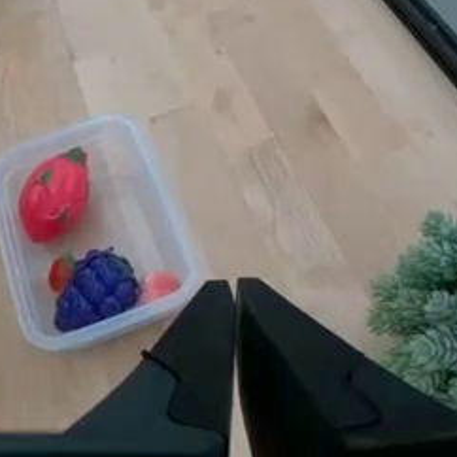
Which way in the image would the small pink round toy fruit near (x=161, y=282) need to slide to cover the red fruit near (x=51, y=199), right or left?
left
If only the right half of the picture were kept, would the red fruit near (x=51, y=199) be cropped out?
yes
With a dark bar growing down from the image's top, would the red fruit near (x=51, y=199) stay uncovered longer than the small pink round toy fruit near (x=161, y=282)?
no
